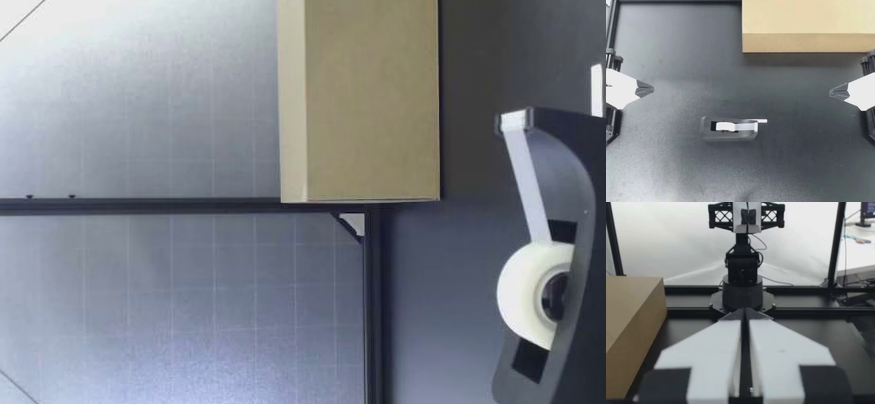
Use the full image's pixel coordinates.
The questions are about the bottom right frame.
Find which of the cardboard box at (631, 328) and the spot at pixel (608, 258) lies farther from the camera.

the spot at pixel (608, 258)

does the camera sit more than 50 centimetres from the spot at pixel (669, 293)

yes

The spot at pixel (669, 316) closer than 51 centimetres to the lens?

no

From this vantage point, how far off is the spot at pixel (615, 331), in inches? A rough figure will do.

about 20 inches

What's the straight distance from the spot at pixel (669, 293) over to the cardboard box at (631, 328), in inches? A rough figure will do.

about 16 inches

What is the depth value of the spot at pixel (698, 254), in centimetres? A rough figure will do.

about 98 centimetres

